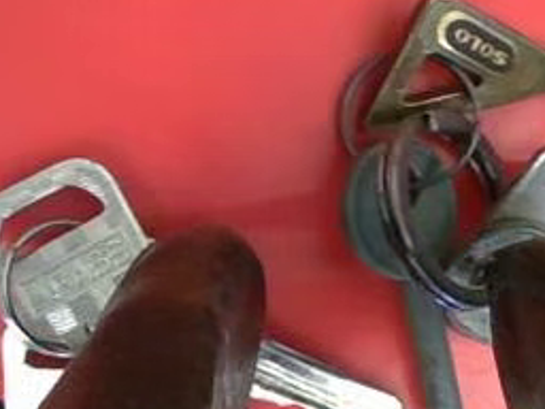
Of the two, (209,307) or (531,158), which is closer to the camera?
(209,307)

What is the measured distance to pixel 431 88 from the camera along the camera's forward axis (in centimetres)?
11.9

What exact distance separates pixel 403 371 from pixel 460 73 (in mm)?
44

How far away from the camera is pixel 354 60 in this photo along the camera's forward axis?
119mm

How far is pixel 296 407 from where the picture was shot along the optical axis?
0.393 ft

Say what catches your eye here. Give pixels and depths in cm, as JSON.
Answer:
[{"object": "keys", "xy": [467, 226], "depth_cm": 11.9}]

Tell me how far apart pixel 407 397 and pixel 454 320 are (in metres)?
0.014

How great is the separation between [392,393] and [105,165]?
52 millimetres

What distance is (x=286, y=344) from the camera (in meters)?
0.120

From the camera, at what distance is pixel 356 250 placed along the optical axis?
11.8 cm

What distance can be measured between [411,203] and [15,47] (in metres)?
0.055

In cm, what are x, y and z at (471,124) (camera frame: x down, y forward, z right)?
(-1.1, 11.6, 2.7)

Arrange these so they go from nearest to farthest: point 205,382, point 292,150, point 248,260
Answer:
1. point 205,382
2. point 248,260
3. point 292,150

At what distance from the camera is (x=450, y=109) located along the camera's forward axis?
0.117 meters

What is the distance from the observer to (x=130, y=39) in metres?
0.114

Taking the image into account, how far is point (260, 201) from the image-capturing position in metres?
0.118

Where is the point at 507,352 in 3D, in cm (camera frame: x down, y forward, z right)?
(1.7, 9.8, 2.7)

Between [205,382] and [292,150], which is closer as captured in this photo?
[205,382]
